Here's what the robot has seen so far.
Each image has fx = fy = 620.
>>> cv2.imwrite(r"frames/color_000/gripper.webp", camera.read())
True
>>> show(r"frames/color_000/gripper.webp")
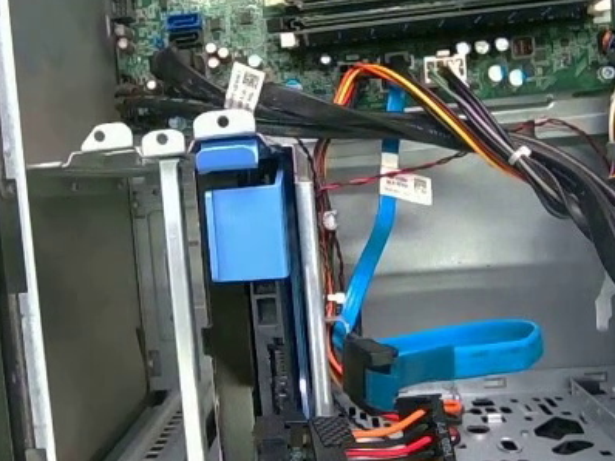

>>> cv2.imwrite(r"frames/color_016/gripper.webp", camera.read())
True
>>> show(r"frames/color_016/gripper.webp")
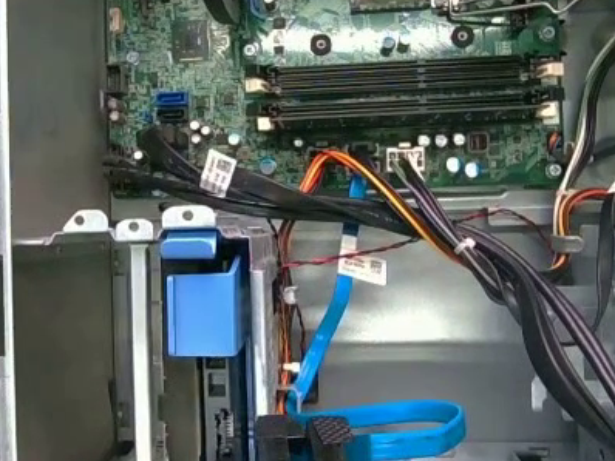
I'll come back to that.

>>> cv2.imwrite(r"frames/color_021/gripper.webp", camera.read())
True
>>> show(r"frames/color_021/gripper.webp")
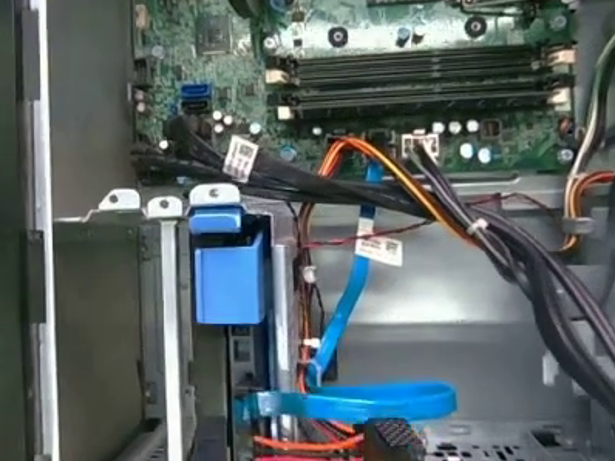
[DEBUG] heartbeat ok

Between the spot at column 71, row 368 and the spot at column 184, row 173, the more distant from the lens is the spot at column 184, row 173.
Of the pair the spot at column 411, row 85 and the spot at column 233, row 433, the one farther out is the spot at column 411, row 85.
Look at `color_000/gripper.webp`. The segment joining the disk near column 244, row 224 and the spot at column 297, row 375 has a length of 4.9 centimetres.
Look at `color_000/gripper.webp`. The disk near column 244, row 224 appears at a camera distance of 17.1 centimetres.
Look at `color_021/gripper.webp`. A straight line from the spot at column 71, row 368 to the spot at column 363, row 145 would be 17.1 centimetres long.
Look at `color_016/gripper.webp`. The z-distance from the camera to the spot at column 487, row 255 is 27.7 centimetres.
